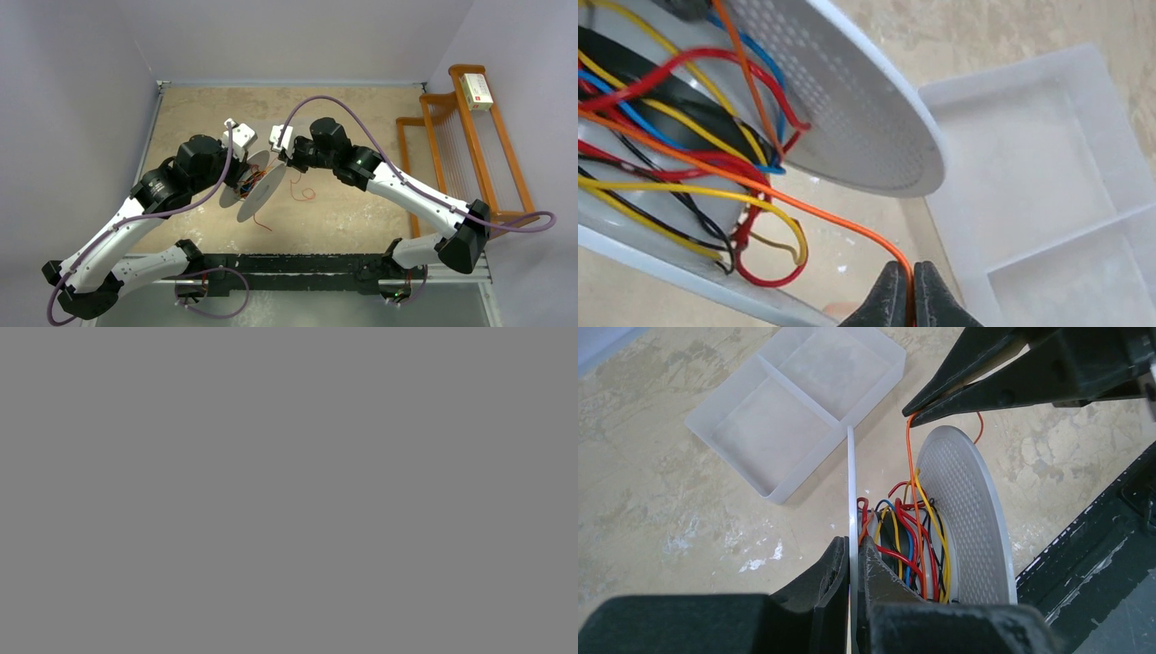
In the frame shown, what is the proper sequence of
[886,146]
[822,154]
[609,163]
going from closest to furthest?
[609,163] → [886,146] → [822,154]

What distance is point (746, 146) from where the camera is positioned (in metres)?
0.170

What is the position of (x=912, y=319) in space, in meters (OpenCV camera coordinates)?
(0.010, 0.033, 0.108)

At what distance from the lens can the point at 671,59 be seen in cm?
15.0

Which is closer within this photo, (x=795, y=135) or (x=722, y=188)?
(x=722, y=188)

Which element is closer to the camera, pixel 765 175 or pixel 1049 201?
pixel 765 175

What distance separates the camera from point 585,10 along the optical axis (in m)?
0.153

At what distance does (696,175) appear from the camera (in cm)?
15.9

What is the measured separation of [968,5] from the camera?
1.607 feet

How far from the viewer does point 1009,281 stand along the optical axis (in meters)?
0.421

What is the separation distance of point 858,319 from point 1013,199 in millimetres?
368

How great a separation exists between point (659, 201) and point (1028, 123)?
37.4 centimetres

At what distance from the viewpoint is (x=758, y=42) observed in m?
0.145

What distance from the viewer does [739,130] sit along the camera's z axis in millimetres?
167

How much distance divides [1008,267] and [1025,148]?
0.108 m

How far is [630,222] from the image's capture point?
148mm

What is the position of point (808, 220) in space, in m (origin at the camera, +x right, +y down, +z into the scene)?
(-0.043, 0.044, 0.405)

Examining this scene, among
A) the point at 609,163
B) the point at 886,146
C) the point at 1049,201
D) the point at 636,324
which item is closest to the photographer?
the point at 609,163

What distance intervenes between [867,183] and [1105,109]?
308mm

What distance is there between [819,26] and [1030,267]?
0.359 metres

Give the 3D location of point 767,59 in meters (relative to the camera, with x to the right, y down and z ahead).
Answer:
(-0.027, -0.028, 0.150)

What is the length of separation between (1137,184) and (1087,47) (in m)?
0.122

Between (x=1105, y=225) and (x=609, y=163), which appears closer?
(x=609, y=163)
